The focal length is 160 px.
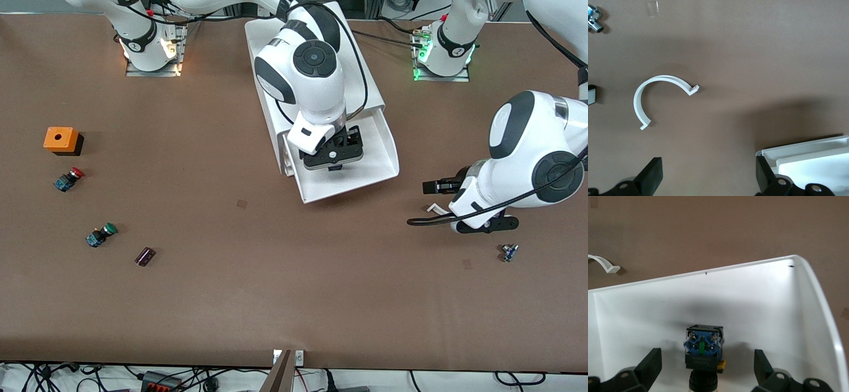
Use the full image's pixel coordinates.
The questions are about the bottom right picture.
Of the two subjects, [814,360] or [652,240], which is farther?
[652,240]

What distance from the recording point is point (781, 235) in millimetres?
356

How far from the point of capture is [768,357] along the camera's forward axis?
178mm

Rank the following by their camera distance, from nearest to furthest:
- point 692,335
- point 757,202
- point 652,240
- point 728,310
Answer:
point 692,335 < point 728,310 < point 757,202 < point 652,240

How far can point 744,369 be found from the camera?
0.183 metres

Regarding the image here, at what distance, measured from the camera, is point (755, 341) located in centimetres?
18.0

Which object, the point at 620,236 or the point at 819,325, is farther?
the point at 620,236

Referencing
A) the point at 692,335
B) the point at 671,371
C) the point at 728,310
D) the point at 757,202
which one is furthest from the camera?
the point at 757,202

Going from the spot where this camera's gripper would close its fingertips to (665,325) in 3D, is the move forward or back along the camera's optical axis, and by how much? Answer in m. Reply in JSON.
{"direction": "forward", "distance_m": 0.032}

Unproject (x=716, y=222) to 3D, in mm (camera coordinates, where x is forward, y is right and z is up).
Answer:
(376, -7, 173)

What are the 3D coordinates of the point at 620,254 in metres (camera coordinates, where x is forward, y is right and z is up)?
(0.415, -0.263, 0.107)

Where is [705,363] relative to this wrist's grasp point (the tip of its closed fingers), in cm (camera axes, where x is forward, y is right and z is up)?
(-1.8, -0.2, -0.4)

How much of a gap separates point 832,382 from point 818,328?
0.048 meters

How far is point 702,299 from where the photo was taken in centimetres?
18.2

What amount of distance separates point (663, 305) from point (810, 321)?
0.169 metres

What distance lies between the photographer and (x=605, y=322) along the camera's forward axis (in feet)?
0.695

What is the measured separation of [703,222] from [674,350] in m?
0.306

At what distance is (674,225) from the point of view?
1.282ft

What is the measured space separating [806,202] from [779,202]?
5.9 centimetres

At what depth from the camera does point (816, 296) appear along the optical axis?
0.167 m

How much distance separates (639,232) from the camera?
0.405 m

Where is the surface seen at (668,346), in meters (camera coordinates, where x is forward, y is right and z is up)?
(0.198, -0.064, -0.065)

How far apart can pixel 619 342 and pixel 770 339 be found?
0.197m

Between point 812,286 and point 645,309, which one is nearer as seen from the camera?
point 812,286

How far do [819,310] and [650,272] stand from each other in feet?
1.245

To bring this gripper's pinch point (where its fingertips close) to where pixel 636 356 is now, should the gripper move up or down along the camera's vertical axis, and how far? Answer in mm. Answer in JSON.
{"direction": "down", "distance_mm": 23}

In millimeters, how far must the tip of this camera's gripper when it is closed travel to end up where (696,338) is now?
23
